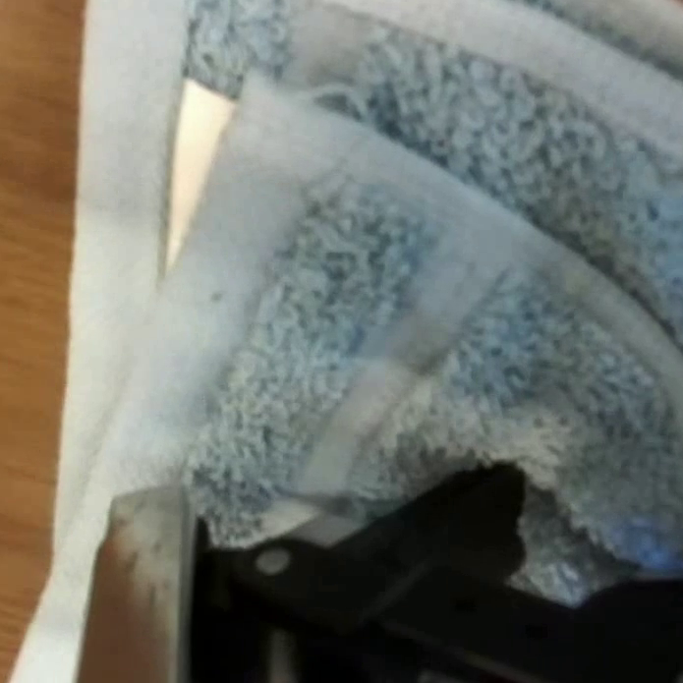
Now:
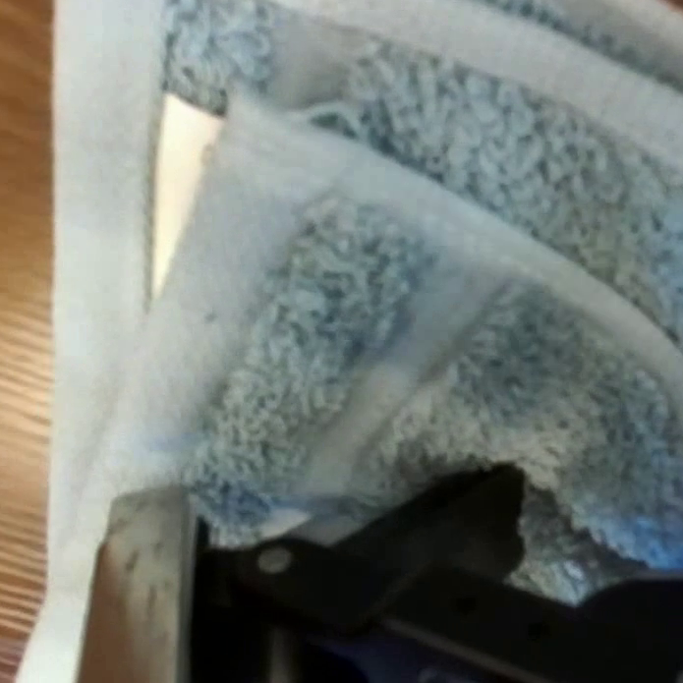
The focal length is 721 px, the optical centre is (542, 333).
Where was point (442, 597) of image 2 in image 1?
on the gripper
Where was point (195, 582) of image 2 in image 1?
on the gripper
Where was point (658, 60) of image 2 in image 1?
moved
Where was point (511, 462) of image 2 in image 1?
moved
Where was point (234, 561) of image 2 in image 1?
on the gripper
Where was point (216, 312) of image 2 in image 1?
moved
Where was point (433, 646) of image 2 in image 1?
on the gripper
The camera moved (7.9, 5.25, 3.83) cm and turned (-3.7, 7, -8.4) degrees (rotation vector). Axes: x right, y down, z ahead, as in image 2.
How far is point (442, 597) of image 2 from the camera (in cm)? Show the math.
Same point in image 1: it moves with the camera, so can't triangulate
Depth by eye ~ 8.3 cm
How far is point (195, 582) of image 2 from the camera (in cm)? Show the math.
Same point in image 1: it moves with the camera, so can't triangulate
Depth by eye ~ 9.1 cm
